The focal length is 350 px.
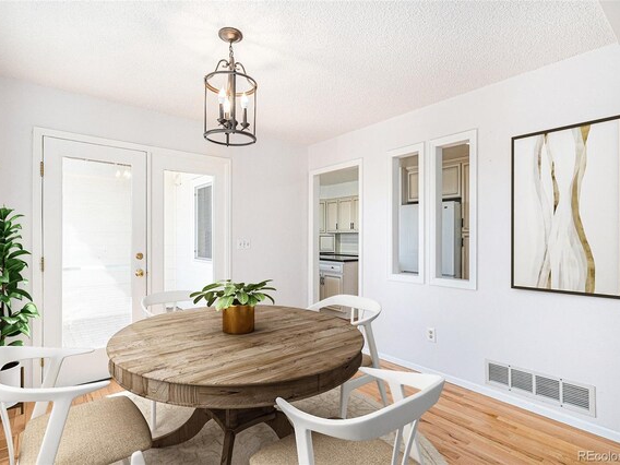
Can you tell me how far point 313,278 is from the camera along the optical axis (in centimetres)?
452

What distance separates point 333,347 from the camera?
161cm

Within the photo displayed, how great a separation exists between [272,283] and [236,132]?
2.63 m

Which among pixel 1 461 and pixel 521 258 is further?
pixel 521 258

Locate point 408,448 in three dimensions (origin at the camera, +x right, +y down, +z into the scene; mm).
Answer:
(311, 681, 1128)

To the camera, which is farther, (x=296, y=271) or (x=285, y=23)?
(x=296, y=271)

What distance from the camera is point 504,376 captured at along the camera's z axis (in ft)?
9.03

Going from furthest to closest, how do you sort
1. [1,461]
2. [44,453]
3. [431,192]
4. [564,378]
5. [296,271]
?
[296,271] > [431,192] > [564,378] > [1,461] > [44,453]

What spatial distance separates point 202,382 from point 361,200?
2.99m

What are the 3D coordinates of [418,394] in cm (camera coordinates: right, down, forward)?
(32, 47, 105)

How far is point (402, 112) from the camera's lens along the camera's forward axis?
3442mm

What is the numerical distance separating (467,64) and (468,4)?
697 mm

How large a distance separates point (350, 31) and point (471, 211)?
68.4 inches

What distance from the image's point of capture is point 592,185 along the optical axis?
7.66 ft

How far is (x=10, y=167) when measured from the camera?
8.63 feet

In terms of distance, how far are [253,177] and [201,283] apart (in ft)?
4.39

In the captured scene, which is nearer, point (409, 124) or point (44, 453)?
point (44, 453)

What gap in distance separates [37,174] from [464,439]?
11.8ft

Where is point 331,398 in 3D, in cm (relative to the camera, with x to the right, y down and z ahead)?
(16, 130, 278)

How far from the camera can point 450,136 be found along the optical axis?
3.11 m

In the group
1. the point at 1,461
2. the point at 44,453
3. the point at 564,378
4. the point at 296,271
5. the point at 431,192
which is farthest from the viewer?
the point at 296,271

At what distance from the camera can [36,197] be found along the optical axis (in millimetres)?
2728

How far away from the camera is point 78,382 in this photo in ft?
9.47
